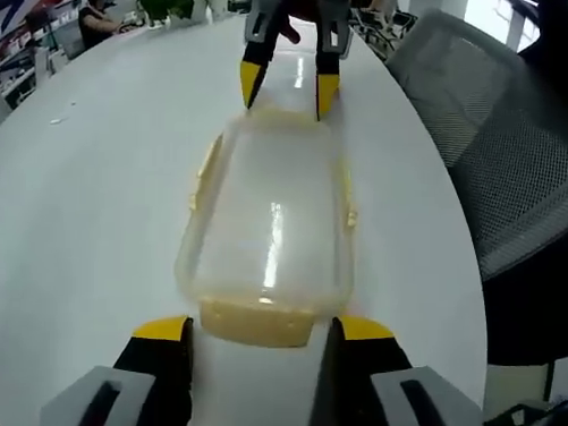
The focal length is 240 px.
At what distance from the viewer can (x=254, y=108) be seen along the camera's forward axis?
25.4 cm

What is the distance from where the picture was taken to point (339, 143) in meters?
0.223

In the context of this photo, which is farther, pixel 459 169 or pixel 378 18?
pixel 378 18

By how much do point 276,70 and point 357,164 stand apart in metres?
0.221

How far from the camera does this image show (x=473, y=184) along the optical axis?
0.200 m

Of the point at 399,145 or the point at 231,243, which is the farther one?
the point at 399,145

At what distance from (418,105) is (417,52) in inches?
4.99

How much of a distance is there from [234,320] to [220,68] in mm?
362

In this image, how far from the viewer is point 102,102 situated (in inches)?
11.18

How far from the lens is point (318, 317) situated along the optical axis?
0.133 m

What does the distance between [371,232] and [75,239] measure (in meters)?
0.246

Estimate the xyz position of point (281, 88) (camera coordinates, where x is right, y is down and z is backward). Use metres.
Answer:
(-0.002, -0.161, -0.283)

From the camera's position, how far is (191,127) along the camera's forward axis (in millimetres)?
231

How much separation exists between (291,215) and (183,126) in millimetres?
161

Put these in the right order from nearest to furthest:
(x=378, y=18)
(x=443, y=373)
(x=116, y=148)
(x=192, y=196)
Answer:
(x=443, y=373) < (x=192, y=196) < (x=116, y=148) < (x=378, y=18)

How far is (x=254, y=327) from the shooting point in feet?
0.405

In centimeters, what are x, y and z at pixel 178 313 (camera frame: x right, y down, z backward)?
(-6.4, 6.3, -12.9)

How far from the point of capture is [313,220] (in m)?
0.171

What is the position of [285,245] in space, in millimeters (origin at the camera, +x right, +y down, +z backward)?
(1, 21, -159)

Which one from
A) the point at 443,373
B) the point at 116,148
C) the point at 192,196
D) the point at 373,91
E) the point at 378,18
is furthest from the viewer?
the point at 378,18

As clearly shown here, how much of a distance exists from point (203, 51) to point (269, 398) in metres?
0.538

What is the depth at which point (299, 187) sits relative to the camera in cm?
18.8

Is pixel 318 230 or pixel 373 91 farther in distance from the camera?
pixel 373 91
